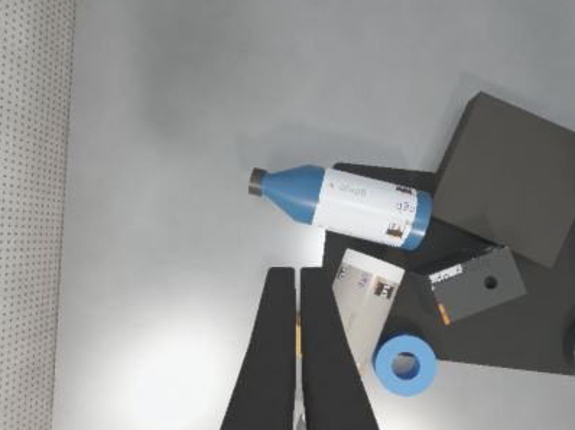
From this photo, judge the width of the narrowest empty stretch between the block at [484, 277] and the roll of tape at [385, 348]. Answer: 29 mm
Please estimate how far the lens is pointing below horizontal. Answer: 85°
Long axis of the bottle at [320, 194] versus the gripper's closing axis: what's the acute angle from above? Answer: 15°
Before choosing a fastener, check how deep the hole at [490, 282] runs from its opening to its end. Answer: 15 mm
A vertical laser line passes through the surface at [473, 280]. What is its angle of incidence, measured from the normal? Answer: 0°
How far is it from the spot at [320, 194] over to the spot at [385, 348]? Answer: 190 mm
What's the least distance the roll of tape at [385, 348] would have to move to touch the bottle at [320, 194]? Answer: 97 mm
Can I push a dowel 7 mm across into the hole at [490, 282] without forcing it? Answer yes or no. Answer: yes
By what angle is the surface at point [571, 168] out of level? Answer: 0°
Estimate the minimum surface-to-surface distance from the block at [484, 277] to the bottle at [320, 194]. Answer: 26 mm
